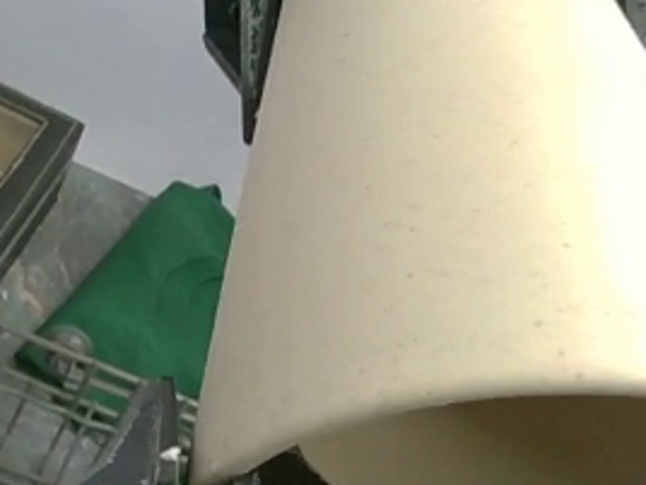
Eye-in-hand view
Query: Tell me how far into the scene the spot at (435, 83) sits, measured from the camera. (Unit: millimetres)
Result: Approx. 126 millimetres.
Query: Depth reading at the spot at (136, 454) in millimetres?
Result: Approx. 107 millimetres.
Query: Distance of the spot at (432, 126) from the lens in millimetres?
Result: Approx. 119 millimetres.
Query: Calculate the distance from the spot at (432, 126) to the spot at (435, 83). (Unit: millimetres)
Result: Approx. 10 millimetres.
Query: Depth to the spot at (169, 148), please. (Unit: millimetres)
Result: Approx. 858 millimetres.
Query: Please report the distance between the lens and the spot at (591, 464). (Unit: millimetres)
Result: Approx. 154 millimetres.
